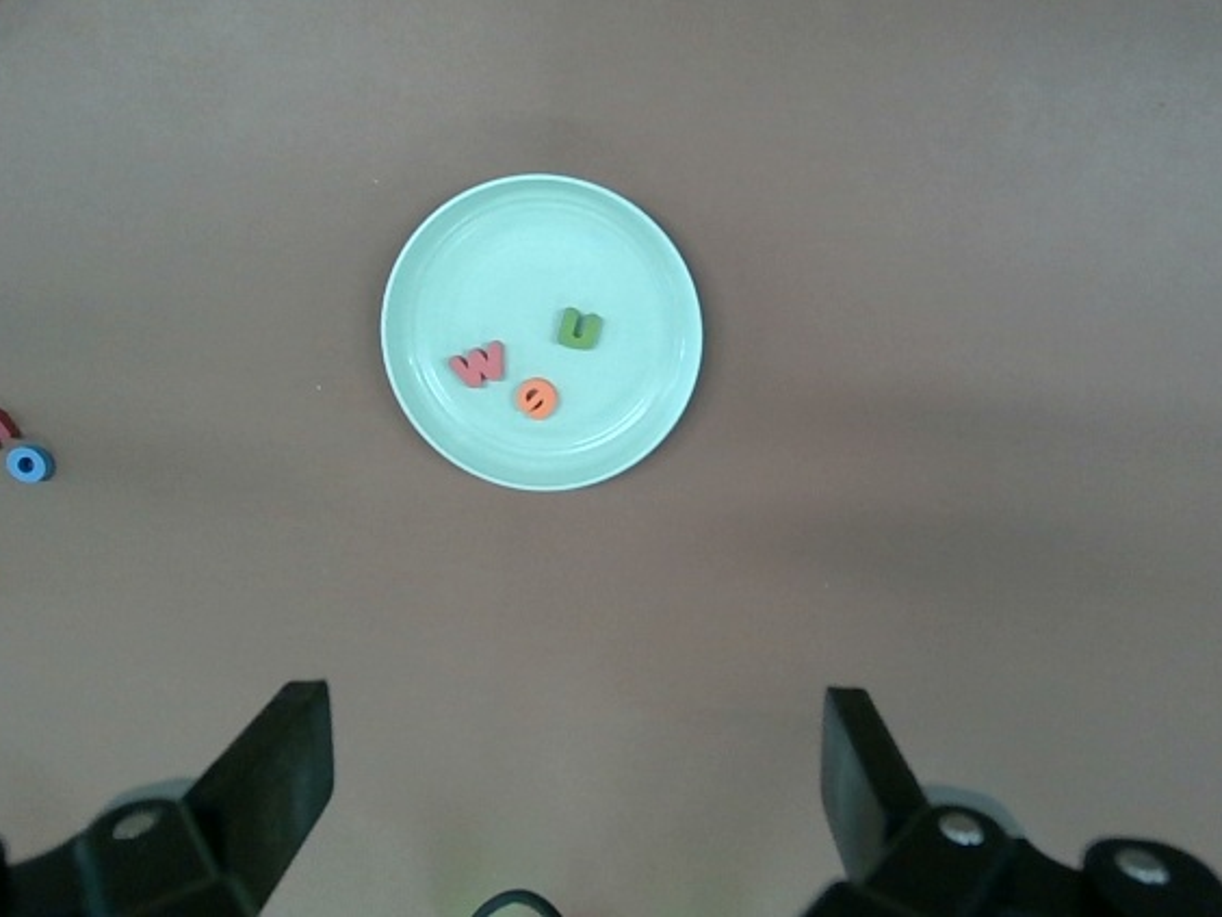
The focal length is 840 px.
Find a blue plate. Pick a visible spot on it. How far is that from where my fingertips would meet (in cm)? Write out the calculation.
Where the fingertips would meet: at (585, 705), depth ≈ 16.4 cm
Blue plate: at (521, 250), depth ≈ 52.6 cm
Ahead = object depth − fingertip depth = 52.6 − 16.4 = 36.2 cm
Right of the fingertips ≈ -6.4 cm
Down from the fingertips ≈ -15.4 cm
Straight-line distance = √(ahead² + right² + down²) = √(36.2² + (-6.4)² + (-15.4)²) = 39.9 cm
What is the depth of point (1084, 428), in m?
0.563
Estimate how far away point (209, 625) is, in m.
0.594
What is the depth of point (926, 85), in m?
0.510
